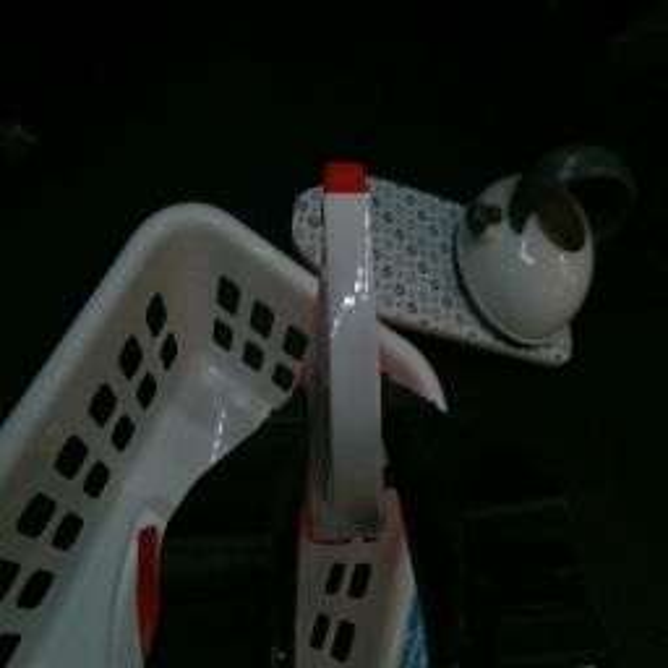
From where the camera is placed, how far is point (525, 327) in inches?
13.85

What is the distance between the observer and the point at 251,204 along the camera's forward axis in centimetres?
40.0

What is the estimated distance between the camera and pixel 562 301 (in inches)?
13.71

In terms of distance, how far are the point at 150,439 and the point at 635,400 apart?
50.2 cm

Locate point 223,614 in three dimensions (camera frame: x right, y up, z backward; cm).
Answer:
(-1.9, -3.5, -6.9)

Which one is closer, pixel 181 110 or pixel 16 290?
pixel 16 290

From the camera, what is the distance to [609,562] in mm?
381

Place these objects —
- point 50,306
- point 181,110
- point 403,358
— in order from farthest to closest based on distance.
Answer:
1. point 181,110
2. point 50,306
3. point 403,358

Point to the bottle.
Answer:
[345,369]

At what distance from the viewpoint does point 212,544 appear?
71 millimetres

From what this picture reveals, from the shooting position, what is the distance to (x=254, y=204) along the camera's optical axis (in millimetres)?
401

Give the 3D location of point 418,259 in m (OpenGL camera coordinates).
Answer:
(0.081, 0.056, -0.395)

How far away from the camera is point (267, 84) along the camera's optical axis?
18.07 inches

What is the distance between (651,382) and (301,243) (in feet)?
1.41

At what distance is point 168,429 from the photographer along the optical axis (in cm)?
30.9

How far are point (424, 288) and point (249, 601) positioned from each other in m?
0.34

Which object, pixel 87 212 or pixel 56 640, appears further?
pixel 87 212

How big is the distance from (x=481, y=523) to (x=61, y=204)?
1.287 feet
